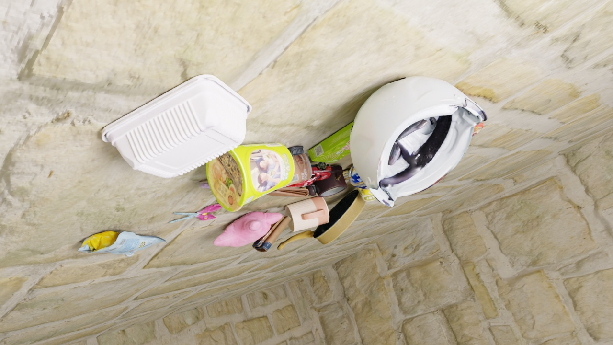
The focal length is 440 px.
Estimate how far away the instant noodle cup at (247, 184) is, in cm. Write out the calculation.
Edge pixels: (211, 191), (290, 152)
Real size across the view ≈ 15.0 cm
Size in pixels = sqrt((290 - 211)^2 + (191 - 152)^2) = 88 px
Depth = focal length * real size / size in pixels = 440 * 15.0 / 88 = 75.0 cm
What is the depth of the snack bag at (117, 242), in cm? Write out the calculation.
Edge pixels: (78, 250), (165, 241)
Real size across the view ≈ 19.4 cm
Size in pixels = sqrt((165 - 78)^2 + (250 - 241)^2) = 87 px
Depth = focal length * real size / size in pixels = 440 * 19.4 / 87 = 98.1 cm
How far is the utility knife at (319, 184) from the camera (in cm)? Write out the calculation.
Edge pixels: (296, 188), (346, 185)
Real size across the view ≈ 13.0 cm
Size in pixels = sqrt((346 - 296)^2 + (188 - 185)^2) = 50 px
Depth = focal length * real size / size in pixels = 440 * 13.0 / 50 = 114.4 cm
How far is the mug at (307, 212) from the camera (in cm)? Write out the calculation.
Edge pixels: (289, 224), (329, 211)
Real size across the view ≈ 11.8 cm
Size in pixels = sqrt((329 - 289)^2 + (224 - 211)^2) = 42 px
Depth = focal length * real size / size in pixels = 440 * 11.8 / 42 = 123.6 cm
